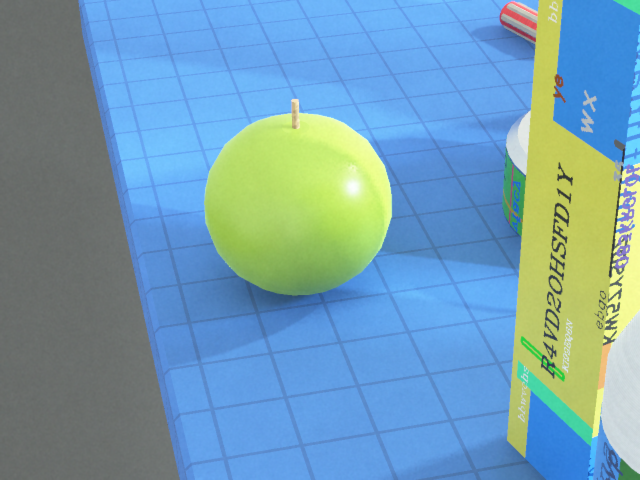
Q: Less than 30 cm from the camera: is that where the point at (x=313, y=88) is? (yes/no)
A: no
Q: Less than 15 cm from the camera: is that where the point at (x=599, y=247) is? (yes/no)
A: no
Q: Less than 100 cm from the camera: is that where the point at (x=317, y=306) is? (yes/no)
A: yes
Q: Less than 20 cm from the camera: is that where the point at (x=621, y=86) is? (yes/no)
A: no
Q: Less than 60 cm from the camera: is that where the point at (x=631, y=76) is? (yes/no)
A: yes
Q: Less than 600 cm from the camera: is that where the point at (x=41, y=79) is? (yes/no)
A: yes
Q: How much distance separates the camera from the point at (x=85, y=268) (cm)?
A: ~201.5 cm
